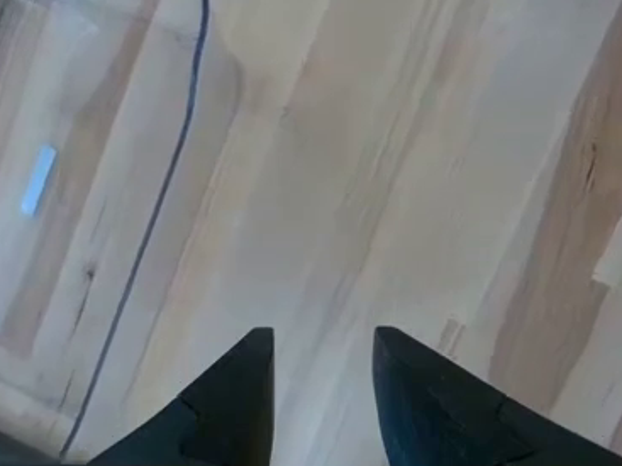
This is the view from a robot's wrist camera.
Give me the range from the camera to the point at 360,46. I need it in mm. -> 293 mm.
How much is the distance from the point at 360,46 to the point at 146,141, in mm? -> 127 mm.
How far would I have to move to get from the point at 578,90 to the point at 83,236 in a straight line, in mm? -> 276 mm.
Distance of the point at 451,14 from the lens, in mm? -> 289 mm.
Quick one: depth of the point at 578,90, in mm? -> 284 mm.
The point at 146,141 — depth, in mm? -> 305 mm.
i need the depth for the point at 83,236
I need it in mm. -> 310 mm.
